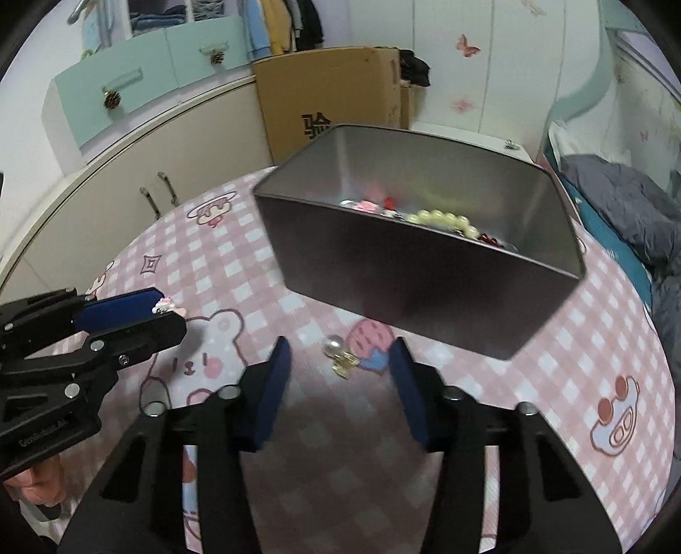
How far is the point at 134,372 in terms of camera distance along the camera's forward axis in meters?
0.121

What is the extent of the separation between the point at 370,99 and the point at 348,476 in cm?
83.3

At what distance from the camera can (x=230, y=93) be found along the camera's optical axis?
2.106ft

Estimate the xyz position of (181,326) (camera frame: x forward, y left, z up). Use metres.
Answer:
(0.111, 0.078, -0.024)

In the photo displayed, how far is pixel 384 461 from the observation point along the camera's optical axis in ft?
0.300

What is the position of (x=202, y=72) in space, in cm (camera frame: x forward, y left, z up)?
(58.1, 45.5, 68.0)

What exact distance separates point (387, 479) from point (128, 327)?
129 mm

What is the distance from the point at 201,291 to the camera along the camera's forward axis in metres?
0.160

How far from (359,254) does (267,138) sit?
0.963m

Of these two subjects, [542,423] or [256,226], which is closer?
[542,423]

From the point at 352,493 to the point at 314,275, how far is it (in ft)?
0.345

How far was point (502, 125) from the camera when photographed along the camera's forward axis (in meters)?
1.034

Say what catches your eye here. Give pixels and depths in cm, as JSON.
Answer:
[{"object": "pearl earring", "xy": [338, 351], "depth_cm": 12.3}, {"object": "desk", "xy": [489, 383], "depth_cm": 10.7}, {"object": "tin", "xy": [425, 272], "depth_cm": 9.6}]

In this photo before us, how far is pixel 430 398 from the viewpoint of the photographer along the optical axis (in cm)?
7.3

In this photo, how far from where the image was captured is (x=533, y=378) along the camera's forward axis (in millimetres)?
103

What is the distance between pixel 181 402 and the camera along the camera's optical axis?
0.112 meters

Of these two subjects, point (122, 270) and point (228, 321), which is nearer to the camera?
point (228, 321)

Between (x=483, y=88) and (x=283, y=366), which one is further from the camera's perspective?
(x=483, y=88)
